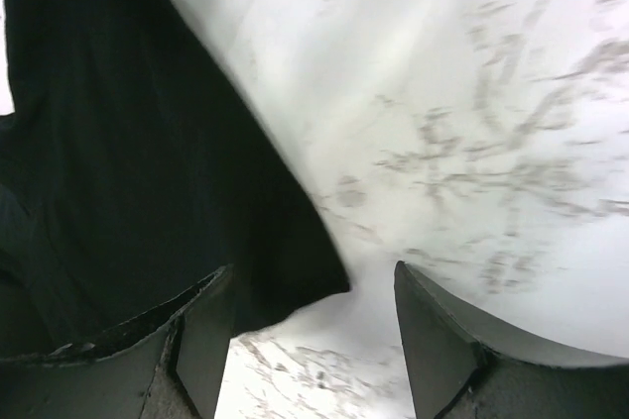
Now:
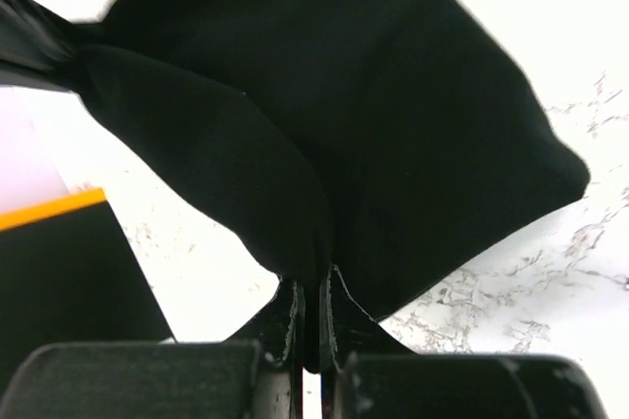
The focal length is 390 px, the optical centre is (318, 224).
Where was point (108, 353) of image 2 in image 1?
on the gripper
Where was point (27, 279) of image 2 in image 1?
out of view
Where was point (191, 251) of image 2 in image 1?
hidden
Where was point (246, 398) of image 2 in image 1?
on the gripper
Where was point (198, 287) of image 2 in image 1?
hidden
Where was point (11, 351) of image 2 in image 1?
out of view
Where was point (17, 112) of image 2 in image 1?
out of view
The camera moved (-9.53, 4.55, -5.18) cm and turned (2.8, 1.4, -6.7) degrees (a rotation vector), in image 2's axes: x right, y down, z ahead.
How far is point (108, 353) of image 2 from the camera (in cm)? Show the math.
In image 1: it moves with the camera, so can't triangulate
Estimated depth ≈ 3.4 cm
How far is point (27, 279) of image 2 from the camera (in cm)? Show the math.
In image 1: out of view, so can't triangulate
Estimated depth ≈ 42.8 cm
